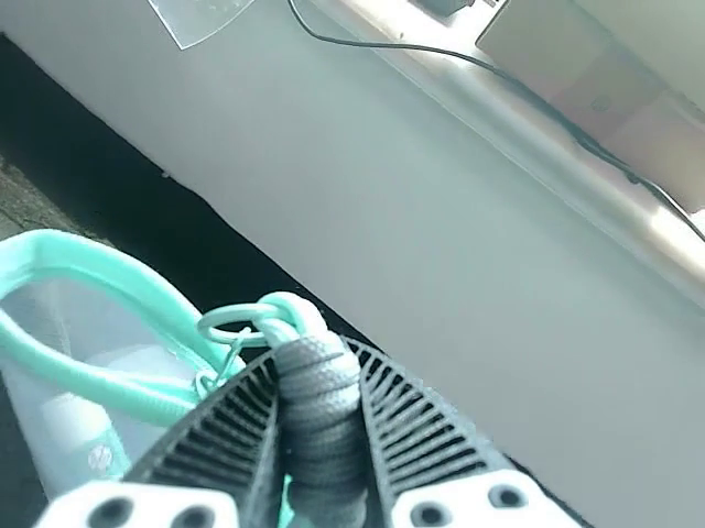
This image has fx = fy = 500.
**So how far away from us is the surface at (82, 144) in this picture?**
About 48 centimetres

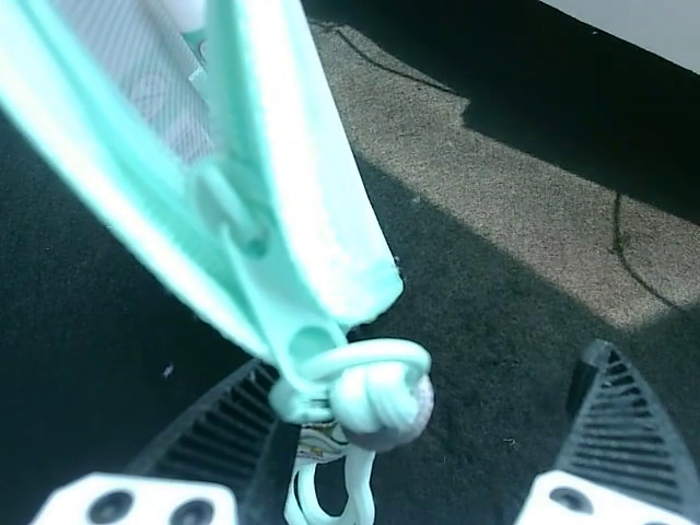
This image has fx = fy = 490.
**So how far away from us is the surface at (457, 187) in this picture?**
About 30 centimetres

